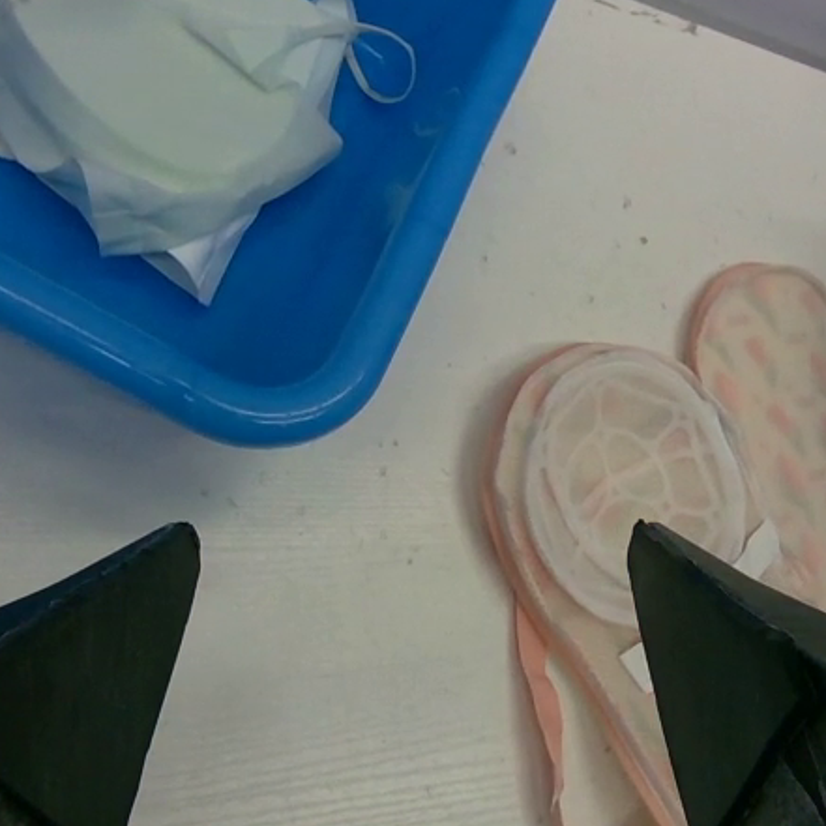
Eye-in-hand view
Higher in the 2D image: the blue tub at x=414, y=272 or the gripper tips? The blue tub at x=414, y=272 is higher in the 2D image.
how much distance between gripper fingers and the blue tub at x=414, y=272 I estimate 12.6 cm.
